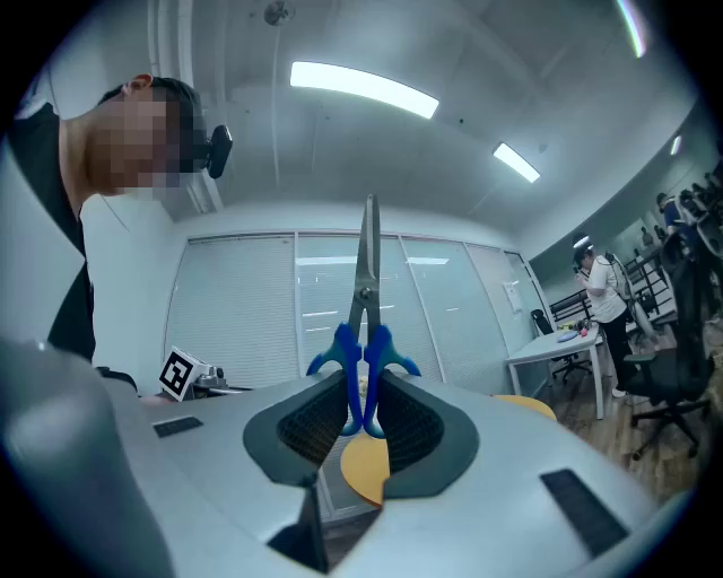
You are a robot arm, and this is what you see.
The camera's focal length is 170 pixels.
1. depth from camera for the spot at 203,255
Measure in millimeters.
1161
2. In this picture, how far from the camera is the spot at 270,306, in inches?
46.1
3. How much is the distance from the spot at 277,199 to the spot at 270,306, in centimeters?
120.5
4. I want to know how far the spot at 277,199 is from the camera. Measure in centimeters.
161.4
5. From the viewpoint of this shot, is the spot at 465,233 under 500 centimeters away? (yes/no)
Yes
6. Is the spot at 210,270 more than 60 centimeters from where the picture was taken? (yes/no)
Yes
